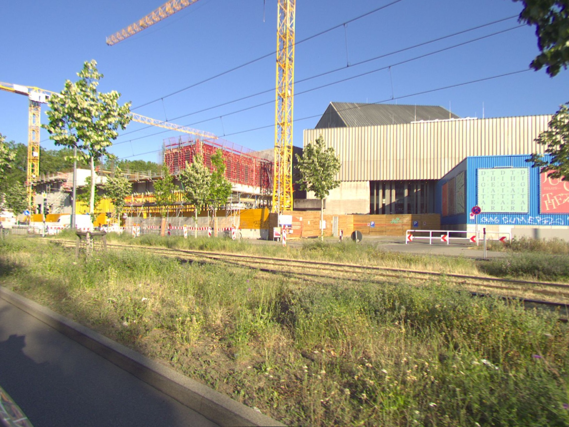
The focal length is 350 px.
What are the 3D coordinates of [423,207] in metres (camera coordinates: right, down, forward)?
(23.57, -1.01, 61.27)

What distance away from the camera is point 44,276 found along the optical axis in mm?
8341

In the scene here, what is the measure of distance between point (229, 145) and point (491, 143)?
3874 centimetres

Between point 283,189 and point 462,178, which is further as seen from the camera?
point 283,189

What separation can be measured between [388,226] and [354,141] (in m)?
20.6

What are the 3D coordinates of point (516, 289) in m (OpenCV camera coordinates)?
(5.56, 1.77, 8.72)

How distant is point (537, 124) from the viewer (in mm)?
52292

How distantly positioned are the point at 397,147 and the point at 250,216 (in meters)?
31.6

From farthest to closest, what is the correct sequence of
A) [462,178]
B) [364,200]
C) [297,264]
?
[364,200] → [462,178] → [297,264]

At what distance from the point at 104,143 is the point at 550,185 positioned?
39.2 m

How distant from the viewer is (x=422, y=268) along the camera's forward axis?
491 inches

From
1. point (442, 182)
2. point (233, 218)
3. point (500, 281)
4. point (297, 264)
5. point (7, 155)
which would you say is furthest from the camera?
point (442, 182)

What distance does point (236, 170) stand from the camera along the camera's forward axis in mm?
53560

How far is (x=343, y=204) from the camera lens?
5912 centimetres

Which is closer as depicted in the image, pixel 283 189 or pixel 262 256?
pixel 262 256

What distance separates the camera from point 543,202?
3453 cm

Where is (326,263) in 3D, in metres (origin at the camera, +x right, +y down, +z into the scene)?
(1.71, 1.96, 14.54)

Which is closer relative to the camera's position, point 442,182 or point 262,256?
point 262,256

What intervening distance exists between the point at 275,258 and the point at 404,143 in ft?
153

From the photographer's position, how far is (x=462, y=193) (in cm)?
3790

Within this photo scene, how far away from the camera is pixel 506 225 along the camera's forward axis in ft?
116

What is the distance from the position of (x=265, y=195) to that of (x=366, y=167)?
56.1ft

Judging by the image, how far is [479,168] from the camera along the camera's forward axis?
36.0 metres
